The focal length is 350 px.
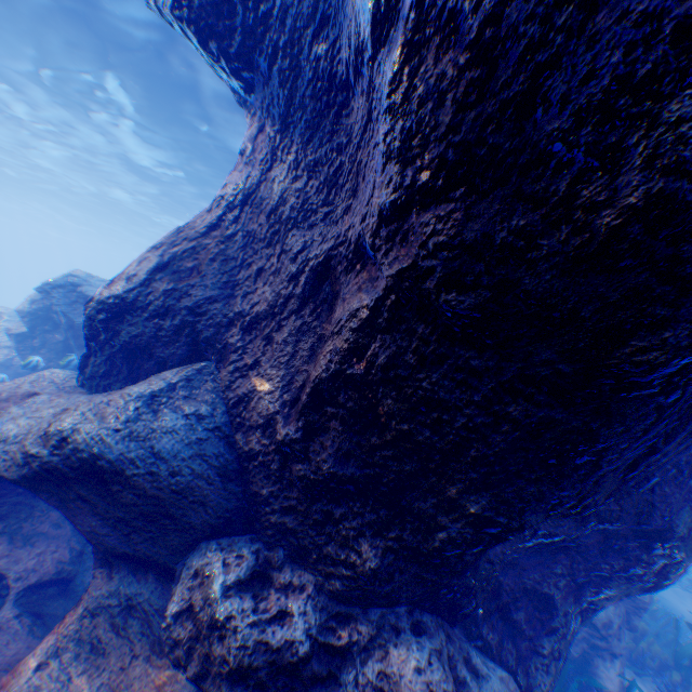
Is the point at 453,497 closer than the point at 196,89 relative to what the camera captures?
Yes

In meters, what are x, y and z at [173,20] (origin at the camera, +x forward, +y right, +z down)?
(3.66, -1.83, -3.45)

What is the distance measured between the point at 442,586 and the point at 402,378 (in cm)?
203

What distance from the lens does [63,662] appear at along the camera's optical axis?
347cm

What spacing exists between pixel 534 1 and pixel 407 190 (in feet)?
2.93

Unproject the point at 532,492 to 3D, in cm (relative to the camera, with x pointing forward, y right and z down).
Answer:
(229, 124, 97)

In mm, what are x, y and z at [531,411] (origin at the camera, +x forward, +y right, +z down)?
(2084, 1117, 394)

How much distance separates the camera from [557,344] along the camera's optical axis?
1.87 m

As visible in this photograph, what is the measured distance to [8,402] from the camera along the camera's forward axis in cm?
485

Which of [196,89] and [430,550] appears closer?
[430,550]

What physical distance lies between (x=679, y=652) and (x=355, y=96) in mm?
11010

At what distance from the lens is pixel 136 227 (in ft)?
126

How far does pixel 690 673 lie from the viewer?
6.91m

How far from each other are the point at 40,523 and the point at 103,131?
19469 mm

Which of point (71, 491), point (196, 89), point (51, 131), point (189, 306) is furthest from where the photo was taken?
point (51, 131)

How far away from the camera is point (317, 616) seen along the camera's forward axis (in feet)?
9.78

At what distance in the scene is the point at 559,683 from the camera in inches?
225

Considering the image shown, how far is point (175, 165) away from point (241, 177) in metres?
18.6

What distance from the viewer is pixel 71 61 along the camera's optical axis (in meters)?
12.4

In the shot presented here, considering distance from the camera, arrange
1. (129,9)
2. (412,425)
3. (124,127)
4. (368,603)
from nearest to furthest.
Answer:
1. (412,425)
2. (368,603)
3. (129,9)
4. (124,127)

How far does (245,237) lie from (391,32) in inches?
108

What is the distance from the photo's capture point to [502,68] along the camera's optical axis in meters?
1.53

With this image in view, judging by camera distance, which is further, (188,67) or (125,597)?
(188,67)
